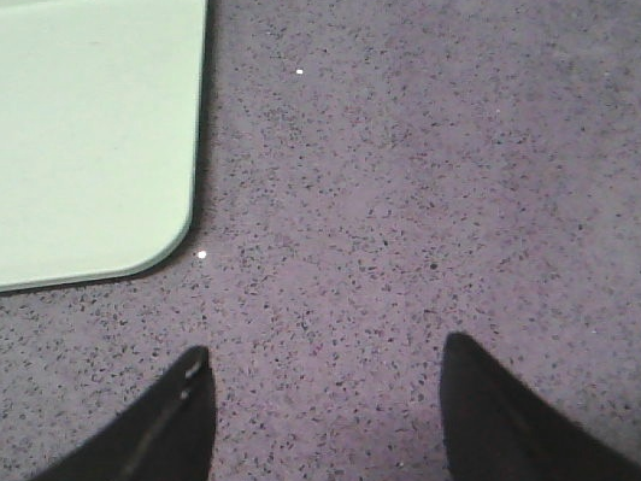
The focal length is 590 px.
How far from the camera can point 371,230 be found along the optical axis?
0.296m

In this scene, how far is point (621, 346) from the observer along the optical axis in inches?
9.64

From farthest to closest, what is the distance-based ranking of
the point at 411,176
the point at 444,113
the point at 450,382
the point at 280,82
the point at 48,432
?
the point at 280,82 > the point at 444,113 > the point at 411,176 > the point at 48,432 > the point at 450,382

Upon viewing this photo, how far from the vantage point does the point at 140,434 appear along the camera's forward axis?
82mm

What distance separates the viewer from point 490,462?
89 millimetres

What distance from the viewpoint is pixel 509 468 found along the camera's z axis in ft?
0.268

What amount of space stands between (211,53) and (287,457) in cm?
27.0

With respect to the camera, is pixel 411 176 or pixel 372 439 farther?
pixel 411 176

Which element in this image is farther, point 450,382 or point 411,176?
point 411,176

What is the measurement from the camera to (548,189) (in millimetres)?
293

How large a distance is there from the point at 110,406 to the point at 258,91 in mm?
203

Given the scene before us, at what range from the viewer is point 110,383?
271mm

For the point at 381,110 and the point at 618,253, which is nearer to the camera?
the point at 618,253

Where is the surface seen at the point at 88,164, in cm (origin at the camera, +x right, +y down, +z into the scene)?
(-13.6, -4.5, 34.9)

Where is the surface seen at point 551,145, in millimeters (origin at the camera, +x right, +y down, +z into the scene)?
(122, -50, 309)

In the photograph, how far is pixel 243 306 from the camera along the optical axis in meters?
0.282

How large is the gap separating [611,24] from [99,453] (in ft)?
1.238

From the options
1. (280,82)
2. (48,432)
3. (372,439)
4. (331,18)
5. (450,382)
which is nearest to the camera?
(450,382)

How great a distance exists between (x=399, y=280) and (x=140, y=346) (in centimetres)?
12.5

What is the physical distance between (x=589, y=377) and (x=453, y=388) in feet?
0.527

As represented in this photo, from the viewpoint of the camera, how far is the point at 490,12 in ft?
1.235

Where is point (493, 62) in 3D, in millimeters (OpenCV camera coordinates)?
(104, -107, 351)
